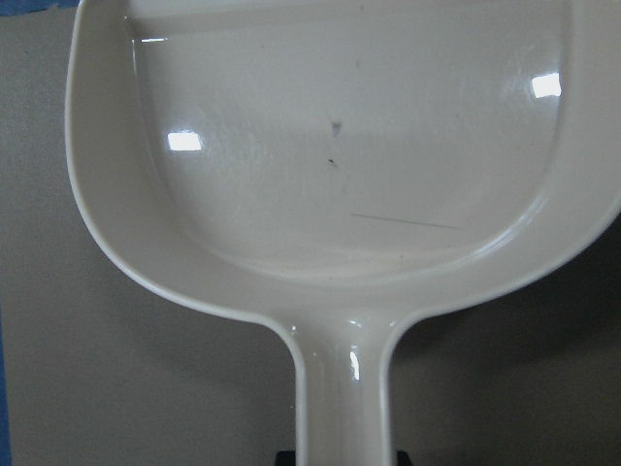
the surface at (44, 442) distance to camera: 22.2 centimetres
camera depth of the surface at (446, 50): 20.6 centimetres
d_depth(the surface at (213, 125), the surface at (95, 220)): 3.5 centimetres
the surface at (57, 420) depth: 22.3 centimetres
